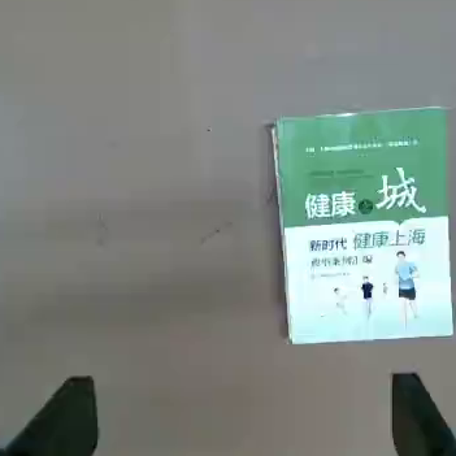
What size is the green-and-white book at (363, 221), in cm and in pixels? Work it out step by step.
Physical span ~ 23.9 cm
Edge pixels: (358, 114), (370, 339)
Span in the image = sqrt((370 - 358)**2 + (339 - 114)**2) = 225 px
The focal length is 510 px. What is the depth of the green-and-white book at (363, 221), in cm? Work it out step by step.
Depth = focal length * physical span / span in the image = 510 * 23.9 / 225 = 54.2 cm
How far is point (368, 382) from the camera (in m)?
0.583
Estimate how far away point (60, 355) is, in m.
0.579
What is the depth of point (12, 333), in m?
0.576
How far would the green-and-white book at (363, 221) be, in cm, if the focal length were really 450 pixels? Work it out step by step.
Depth = focal length * physical span / span in the image = 450 * 23.9 / 225 = 47.8 cm
